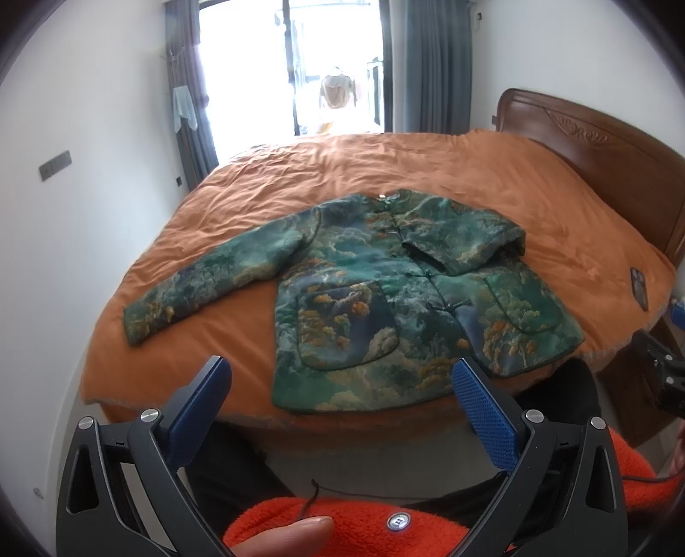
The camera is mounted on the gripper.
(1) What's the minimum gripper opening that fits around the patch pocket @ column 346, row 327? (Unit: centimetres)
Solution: Somewhere near 13.9 cm.
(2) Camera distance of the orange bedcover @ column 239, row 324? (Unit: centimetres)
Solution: Roughly 40.8 cm.
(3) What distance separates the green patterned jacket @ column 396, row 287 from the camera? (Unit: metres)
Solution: 0.419 m or so.
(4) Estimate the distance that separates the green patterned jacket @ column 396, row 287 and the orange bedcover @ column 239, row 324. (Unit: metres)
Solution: Straight line: 0.263 m.
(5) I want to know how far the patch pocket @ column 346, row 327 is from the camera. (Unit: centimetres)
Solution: Close to 37.4 cm.
